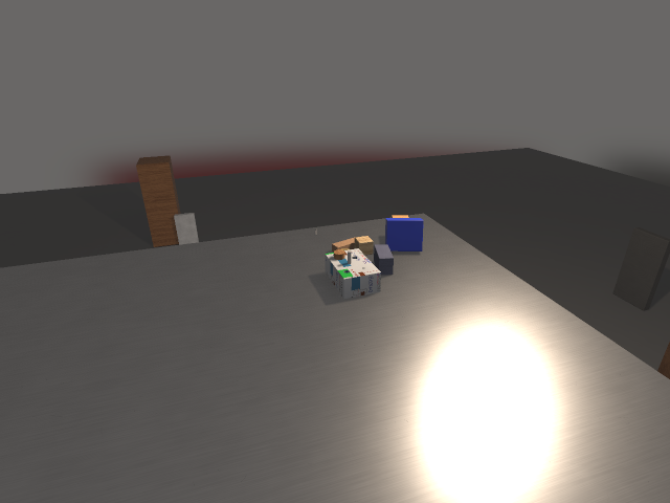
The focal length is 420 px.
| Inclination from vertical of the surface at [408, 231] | 13° |
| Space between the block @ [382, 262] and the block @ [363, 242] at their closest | 0.03 metres |
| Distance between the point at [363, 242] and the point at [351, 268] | 0.16 metres |
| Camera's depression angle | 26° |
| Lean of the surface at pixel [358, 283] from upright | 0° |
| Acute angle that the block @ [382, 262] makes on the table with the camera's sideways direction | 86° |
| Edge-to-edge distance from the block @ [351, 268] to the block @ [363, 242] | 0.05 metres |
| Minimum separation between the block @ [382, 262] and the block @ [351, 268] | 0.03 metres |
